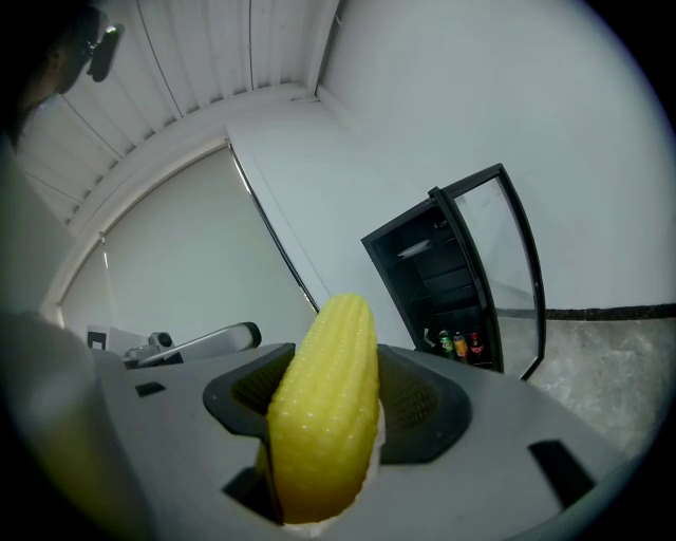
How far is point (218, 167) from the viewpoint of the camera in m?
1.12

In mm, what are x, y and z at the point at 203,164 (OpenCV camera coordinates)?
(-1268, -966, 1075)

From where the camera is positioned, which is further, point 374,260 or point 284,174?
point 284,174

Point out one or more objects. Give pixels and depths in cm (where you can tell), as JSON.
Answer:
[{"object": "black fridge", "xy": [437, 276], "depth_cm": 81.4}, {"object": "yellow corn cob", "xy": [325, 407]}]

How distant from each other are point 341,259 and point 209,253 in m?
1.04

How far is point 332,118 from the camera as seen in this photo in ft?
4.07

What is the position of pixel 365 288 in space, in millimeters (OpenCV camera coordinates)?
(197, 157, 1120)

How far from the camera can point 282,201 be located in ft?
3.39

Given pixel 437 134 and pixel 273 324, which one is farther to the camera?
pixel 273 324

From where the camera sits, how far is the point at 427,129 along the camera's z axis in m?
0.75

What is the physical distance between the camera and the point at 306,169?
1105mm

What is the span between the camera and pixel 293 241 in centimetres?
102.0

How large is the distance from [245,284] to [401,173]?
1486 mm

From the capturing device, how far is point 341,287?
3.524 feet

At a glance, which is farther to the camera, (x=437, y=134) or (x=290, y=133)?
(x=290, y=133)

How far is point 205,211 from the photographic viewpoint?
3.504ft

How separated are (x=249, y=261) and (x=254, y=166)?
28.77 inches

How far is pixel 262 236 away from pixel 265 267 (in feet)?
0.84
